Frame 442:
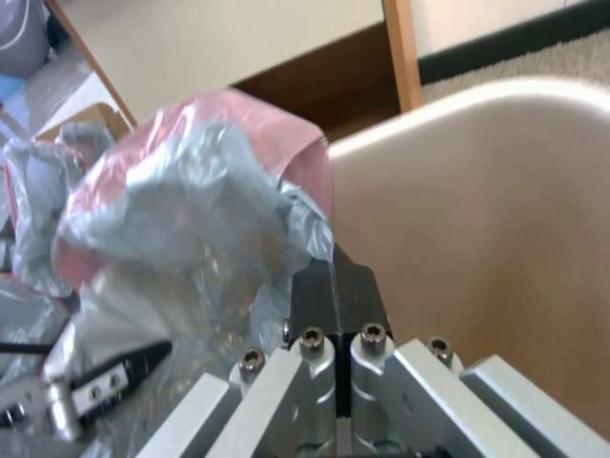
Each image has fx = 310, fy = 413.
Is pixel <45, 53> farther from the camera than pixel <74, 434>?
yes
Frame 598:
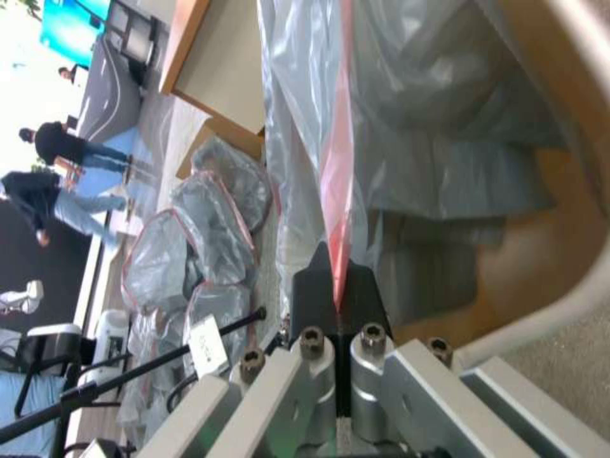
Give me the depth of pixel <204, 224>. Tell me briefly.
Close to 37.1 inches.
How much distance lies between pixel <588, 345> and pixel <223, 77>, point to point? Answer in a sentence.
They're about 21.3 inches apart.
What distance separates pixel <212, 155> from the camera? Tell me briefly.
Close to 41.4 inches.
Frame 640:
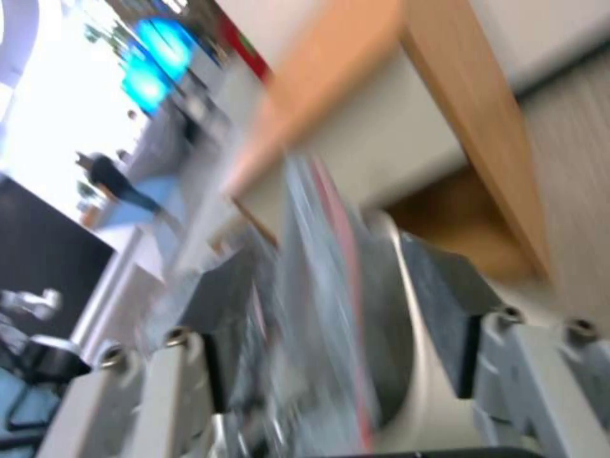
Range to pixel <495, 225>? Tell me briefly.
Roughly 22.3 inches.
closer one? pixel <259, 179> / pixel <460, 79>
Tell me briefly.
Going with pixel <460, 79>.
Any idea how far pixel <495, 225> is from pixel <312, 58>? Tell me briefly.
About 15.6 inches, straight-line.
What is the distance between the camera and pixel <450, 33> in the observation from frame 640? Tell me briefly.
Maybe 16.8 inches.
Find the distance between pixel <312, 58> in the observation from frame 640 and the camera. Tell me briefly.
Roughly 19.3 inches from the viewpoint.
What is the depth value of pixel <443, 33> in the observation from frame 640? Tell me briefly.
About 15.8 inches.
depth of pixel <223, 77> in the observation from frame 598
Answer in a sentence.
Pixel <223, 77> in the observation from frame 598 sits about 17.6 inches away.
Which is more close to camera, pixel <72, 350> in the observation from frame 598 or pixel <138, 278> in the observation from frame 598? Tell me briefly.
Pixel <138, 278> in the observation from frame 598.
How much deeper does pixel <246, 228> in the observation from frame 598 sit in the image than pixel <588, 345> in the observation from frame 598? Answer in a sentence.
Pixel <246, 228> in the observation from frame 598 is farther by 23.6 inches.
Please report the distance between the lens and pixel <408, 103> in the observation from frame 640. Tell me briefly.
15.1 inches or so.
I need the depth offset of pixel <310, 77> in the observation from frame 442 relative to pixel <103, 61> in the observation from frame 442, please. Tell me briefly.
by 12.0 inches
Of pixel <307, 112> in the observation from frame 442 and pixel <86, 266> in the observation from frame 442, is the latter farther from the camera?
no
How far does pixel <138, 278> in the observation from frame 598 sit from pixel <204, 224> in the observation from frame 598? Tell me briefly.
Best guess: 15.2 inches.
